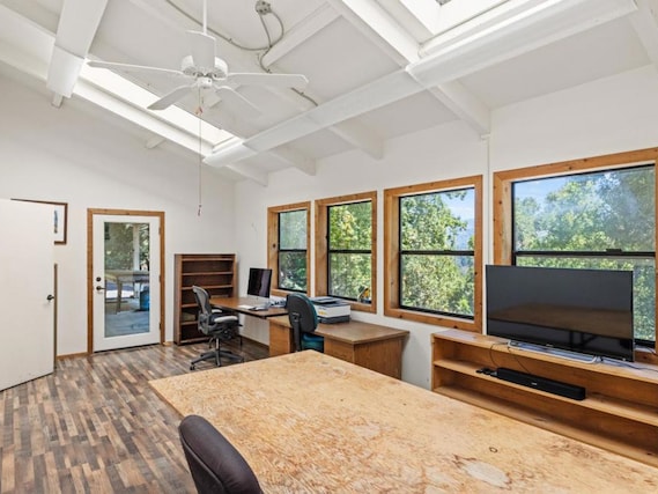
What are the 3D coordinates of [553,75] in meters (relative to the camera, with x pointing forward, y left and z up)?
(2.85, -1.54, 1.17)

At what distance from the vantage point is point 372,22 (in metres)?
2.48

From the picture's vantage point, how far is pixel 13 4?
3.13 metres

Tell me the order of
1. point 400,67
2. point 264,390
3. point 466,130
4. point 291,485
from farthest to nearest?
point 466,130 > point 400,67 > point 264,390 > point 291,485

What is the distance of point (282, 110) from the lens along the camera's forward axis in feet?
13.2

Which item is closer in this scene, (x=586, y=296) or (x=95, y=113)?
(x=586, y=296)

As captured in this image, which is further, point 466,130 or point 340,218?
point 340,218

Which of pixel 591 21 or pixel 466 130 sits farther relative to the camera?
pixel 466 130

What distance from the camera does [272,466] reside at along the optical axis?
1279mm

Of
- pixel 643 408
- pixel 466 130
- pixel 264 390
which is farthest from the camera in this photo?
pixel 466 130

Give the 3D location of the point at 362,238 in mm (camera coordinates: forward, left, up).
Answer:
(4728, -384, 94)

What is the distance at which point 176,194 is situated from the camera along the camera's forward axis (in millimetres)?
6253

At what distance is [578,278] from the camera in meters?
2.66

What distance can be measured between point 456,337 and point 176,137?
4163 mm

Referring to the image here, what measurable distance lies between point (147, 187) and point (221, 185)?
119 centimetres

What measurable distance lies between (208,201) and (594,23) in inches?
221

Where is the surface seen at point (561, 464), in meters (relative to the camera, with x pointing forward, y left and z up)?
(1.34, -0.75, -0.70)

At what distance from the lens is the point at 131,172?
5.85 m

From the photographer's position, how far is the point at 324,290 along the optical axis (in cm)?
517

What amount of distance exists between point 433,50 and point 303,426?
2.45 m

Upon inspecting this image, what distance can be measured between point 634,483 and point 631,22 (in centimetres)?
213

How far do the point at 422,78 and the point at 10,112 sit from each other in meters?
5.10

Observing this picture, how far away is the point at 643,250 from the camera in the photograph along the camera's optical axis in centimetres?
270
